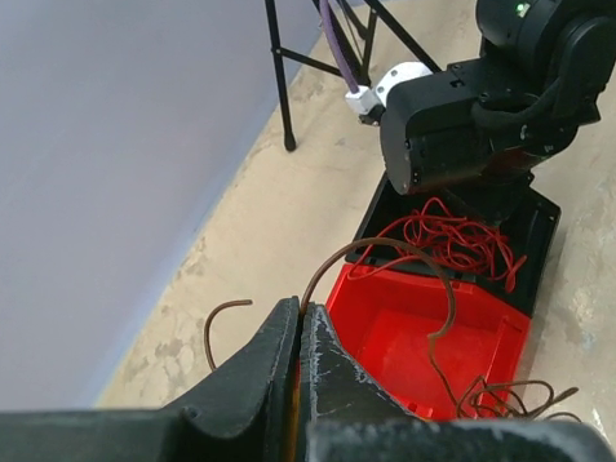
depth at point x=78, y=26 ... 0.658 metres.
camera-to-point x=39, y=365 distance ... 0.669 metres.
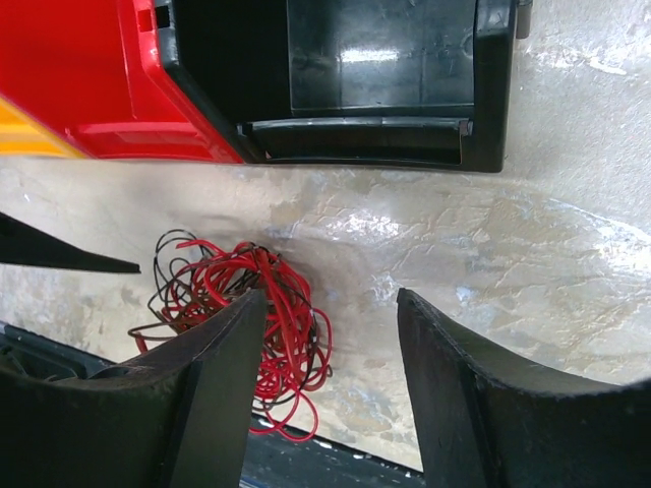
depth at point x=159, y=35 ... 0.144 metres.
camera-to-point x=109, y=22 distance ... 0.241 metres.
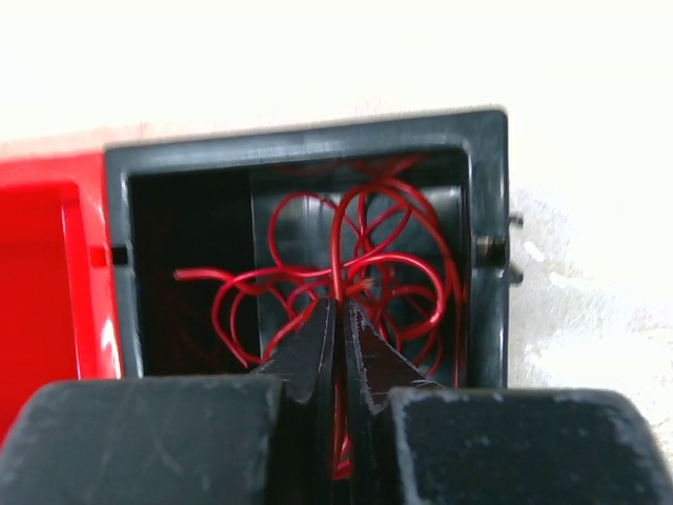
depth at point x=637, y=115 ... 0.155 metres.
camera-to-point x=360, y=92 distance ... 0.183 metres.
